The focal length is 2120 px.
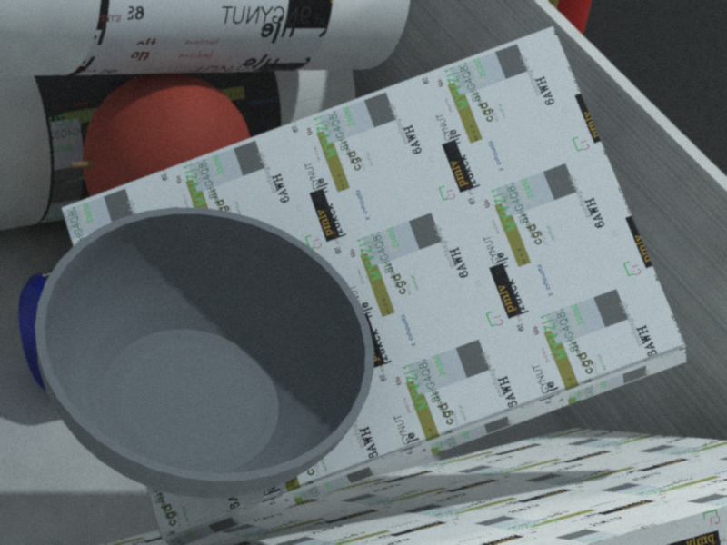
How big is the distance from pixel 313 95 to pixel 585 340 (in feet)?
1.008

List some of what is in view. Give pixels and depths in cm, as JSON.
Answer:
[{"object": "bowl", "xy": [203, 351], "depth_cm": 74.3}]

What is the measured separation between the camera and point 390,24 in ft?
3.043

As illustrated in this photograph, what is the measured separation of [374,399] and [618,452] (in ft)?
0.367

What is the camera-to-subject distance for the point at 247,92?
0.986 m

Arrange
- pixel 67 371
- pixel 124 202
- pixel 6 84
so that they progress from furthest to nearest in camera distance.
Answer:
pixel 6 84 → pixel 124 202 → pixel 67 371

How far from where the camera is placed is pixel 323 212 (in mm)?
762

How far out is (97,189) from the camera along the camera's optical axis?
90.0 cm

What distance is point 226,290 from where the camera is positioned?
749 millimetres

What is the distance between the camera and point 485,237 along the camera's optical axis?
0.750 metres

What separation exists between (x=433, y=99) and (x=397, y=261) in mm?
63

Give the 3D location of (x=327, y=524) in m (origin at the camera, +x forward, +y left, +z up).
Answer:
(0.745, 0.013, -0.089)

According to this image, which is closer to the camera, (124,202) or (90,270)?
(90,270)

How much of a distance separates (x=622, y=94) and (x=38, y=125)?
0.263 m

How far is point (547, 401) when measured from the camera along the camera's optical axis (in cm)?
73.1

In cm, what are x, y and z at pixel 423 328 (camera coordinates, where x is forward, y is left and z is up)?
(74.2, -2.1, -2.0)

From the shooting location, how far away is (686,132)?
3.799 feet

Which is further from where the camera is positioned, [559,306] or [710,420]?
[710,420]
